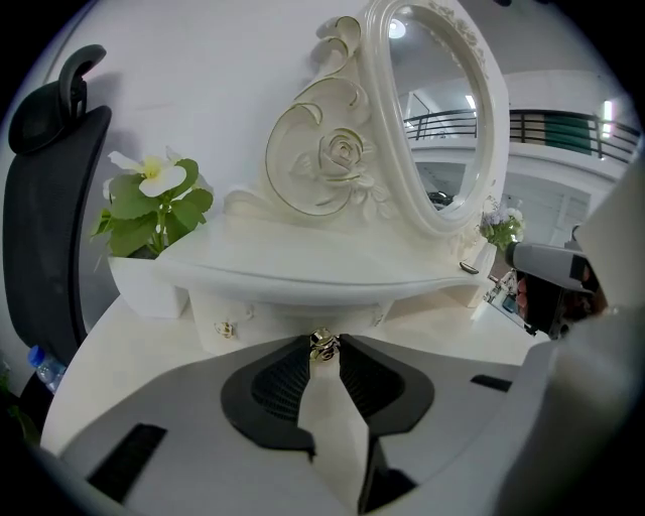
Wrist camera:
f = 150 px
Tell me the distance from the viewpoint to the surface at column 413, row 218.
247 millimetres
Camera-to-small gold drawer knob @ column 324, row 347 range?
100 millimetres
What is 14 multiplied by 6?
84
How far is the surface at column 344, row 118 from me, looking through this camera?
147 millimetres
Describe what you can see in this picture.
A white dressing table with an ornate carved mirror stands against a pale wall, seen through a wide fisheye lens. Potted flowers sit on either side of it, and there is a black high-backed chair on the left. Parts of a grey and black gripper fill the bottom of the view.
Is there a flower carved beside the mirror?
Yes, there is a carved rose beside the mirror.
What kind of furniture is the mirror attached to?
A white dressing table
